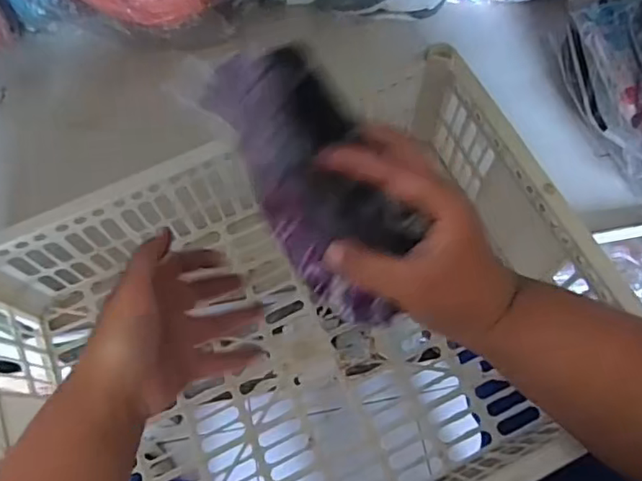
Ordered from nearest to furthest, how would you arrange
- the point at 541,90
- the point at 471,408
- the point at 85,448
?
the point at 85,448
the point at 471,408
the point at 541,90

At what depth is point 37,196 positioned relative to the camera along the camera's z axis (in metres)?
0.616

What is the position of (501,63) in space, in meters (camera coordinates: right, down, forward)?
(0.228, -0.227, 0.706)

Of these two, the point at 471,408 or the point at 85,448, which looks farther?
the point at 471,408

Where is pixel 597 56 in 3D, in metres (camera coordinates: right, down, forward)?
(0.300, -0.201, 0.603)

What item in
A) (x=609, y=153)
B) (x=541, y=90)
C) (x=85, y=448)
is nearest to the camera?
(x=85, y=448)

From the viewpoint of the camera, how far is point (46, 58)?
2.349ft

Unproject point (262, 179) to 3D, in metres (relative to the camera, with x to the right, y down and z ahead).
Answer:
(-0.033, -0.035, 0.319)

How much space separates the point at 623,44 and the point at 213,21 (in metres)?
0.467

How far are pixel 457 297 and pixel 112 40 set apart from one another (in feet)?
2.016

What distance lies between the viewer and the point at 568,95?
25.75 inches

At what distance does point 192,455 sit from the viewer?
1.609 ft

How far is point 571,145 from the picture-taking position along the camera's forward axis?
644 mm

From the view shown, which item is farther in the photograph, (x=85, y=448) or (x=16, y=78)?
(x=16, y=78)

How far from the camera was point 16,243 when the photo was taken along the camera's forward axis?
17.12 inches

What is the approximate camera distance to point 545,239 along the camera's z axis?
0.441m

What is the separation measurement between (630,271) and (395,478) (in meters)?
0.661

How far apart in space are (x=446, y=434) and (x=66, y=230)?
345mm

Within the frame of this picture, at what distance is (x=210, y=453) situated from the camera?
491mm

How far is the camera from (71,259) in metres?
0.486

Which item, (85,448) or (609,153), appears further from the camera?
(609,153)

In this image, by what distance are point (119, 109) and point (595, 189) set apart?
1.808 feet

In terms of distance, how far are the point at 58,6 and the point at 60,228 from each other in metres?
0.376
